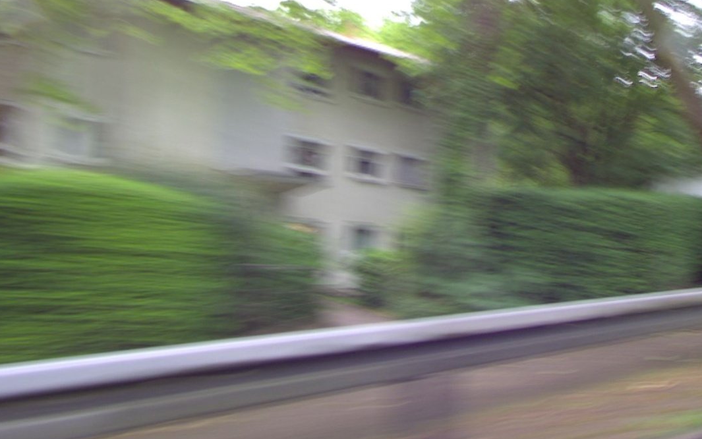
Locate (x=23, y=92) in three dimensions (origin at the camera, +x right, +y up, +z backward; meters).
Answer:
(-2.88, 1.08, -6.09)

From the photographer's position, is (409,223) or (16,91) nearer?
(16,91)

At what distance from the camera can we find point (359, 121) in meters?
22.4

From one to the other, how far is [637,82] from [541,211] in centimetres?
1276

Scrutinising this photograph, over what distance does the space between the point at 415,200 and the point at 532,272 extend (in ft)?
7.13

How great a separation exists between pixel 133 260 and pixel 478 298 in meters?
3.98

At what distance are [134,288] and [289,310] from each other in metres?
4.09

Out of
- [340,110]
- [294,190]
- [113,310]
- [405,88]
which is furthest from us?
[405,88]

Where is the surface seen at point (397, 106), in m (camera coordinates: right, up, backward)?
(1.70, 3.88, -23.31)

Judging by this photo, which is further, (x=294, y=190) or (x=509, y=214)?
(x=294, y=190)

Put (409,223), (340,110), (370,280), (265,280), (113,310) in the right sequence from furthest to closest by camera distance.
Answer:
1. (340,110)
2. (370,280)
3. (409,223)
4. (265,280)
5. (113,310)

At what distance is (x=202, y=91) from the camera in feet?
60.0

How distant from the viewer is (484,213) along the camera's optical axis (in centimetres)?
846

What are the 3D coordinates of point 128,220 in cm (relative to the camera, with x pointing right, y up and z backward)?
(-156, -1, -480)

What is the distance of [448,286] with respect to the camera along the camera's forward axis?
791cm

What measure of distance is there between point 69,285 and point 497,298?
191 inches

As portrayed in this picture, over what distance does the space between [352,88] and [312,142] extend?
7.65ft

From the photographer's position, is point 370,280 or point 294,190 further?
point 294,190

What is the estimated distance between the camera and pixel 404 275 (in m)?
9.80

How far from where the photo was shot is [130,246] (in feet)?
15.6

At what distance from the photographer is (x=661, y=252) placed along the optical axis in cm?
955

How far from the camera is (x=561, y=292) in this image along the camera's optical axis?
8.42 metres

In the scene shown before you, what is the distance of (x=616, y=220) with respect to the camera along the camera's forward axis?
29.3 feet
